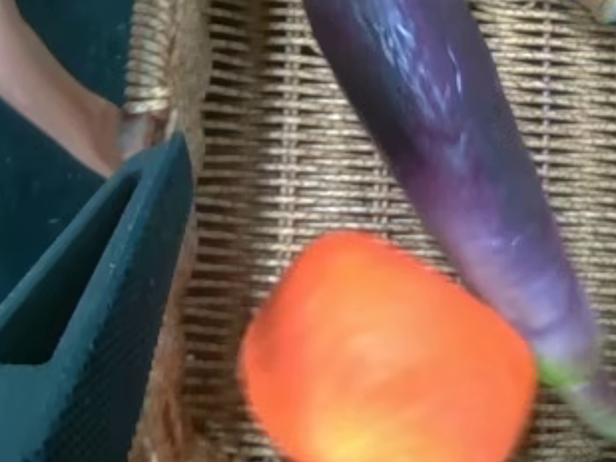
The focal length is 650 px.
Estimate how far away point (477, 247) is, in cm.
17.3
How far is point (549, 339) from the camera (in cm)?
17.6
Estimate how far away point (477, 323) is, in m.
0.160
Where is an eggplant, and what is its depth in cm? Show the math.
Location: (385, 2)
Opposite edges: (410, 200), (522, 144)
Size in pixels = sqrt((522 - 410)^2 + (200 - 144)^2) = 125 px
Physical size: about 3.4 cm
Depth = focal length * physical size / size in pixels = 650 * 3.4 / 125 = 17.7 cm
